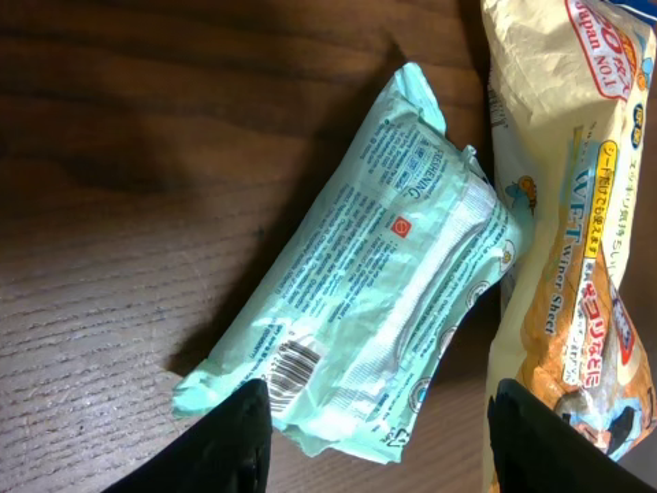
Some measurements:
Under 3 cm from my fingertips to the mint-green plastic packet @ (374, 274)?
nope
